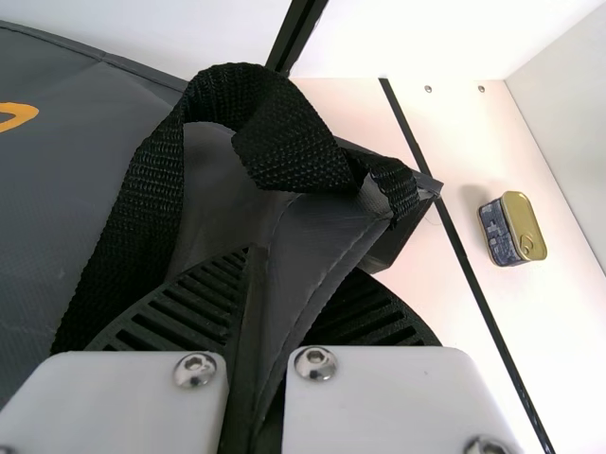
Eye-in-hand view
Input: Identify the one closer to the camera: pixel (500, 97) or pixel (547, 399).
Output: pixel (547, 399)
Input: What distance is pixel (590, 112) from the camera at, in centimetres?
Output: ~58.9 centimeters
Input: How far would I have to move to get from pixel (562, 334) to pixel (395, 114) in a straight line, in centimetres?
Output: ~39.7 centimeters
